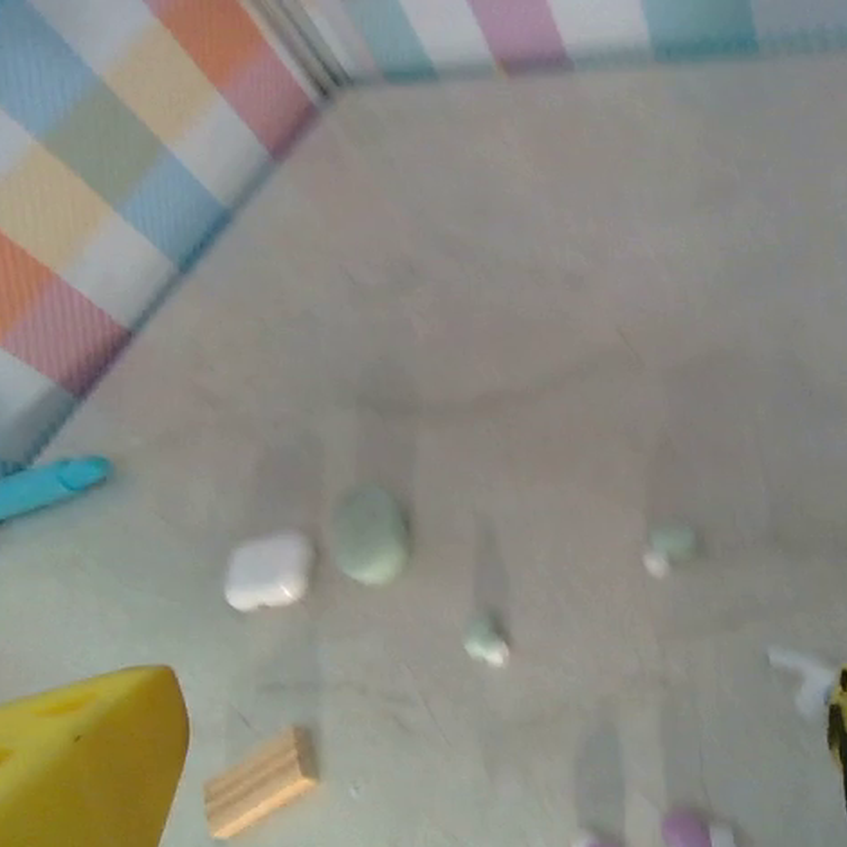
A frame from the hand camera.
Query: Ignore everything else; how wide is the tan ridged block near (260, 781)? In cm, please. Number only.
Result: 3.1
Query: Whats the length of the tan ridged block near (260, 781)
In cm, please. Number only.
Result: 6.4
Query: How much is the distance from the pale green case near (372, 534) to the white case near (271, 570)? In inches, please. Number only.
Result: 3.0
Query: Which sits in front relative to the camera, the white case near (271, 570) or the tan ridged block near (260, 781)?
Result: tan ridged block
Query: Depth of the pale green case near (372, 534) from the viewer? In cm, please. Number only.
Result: 39.3
